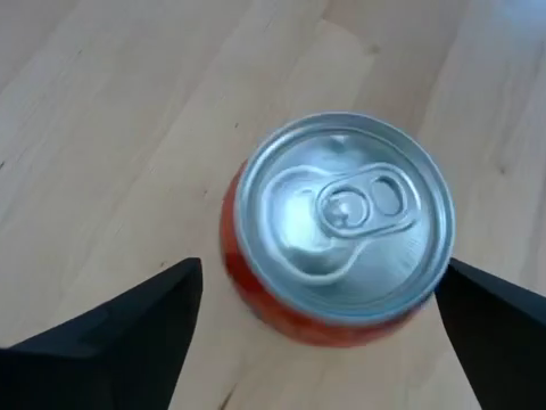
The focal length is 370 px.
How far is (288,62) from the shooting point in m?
0.243

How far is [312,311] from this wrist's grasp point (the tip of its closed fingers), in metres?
0.024

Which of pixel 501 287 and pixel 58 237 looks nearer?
pixel 501 287

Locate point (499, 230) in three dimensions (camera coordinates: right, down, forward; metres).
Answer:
(0.147, 0.017, 0.234)

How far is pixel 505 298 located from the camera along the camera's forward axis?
0.250 ft

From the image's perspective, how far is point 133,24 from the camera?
23.3cm

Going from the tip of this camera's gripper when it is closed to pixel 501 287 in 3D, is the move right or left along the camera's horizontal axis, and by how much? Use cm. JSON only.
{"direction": "right", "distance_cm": 4.0}

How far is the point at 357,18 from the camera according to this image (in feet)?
0.856

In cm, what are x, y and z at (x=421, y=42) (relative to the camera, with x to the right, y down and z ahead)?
(10.7, -11.7, 26.4)

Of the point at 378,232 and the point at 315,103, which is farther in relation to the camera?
the point at 315,103

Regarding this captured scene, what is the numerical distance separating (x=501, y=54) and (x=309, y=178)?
26.1cm

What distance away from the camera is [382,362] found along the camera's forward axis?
0.663 ft

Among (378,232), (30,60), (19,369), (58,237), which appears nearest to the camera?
(19,369)

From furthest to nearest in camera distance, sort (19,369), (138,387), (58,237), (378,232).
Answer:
(58,237) > (378,232) > (138,387) > (19,369)

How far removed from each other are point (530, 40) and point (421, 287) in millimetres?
291

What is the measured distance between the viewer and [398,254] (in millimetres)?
94

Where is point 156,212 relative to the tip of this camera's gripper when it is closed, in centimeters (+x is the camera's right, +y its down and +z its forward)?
(-7.6, -1.6, 9.6)

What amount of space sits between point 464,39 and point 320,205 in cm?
25.2

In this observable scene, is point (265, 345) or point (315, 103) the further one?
point (315, 103)

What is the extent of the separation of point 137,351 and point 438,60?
27.4 cm

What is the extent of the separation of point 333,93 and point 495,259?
5.80 inches

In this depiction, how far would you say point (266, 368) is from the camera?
0.192 m

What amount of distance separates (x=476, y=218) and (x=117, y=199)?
21.9cm

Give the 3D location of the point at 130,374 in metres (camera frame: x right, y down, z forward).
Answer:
(-0.026, 0.031, 0.067)

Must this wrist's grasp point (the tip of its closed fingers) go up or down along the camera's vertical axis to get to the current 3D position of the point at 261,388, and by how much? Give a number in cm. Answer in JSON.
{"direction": "down", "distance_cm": 7.5}

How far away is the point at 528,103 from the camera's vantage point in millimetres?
265

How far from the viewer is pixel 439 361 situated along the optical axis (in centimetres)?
20.7
